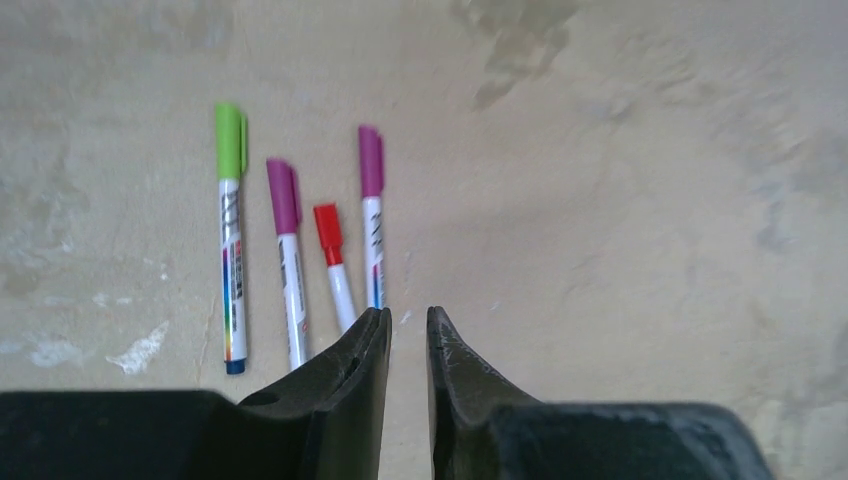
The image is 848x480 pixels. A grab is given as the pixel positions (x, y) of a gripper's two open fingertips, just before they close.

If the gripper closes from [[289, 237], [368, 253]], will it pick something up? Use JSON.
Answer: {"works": false, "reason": "blocked"}

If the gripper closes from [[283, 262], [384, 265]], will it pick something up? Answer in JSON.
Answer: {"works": false, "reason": "blocked"}

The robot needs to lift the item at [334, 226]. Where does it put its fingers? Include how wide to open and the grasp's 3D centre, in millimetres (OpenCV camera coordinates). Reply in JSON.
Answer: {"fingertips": [[320, 197], [350, 325]], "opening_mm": 72, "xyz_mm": [-52, 9, 238]}

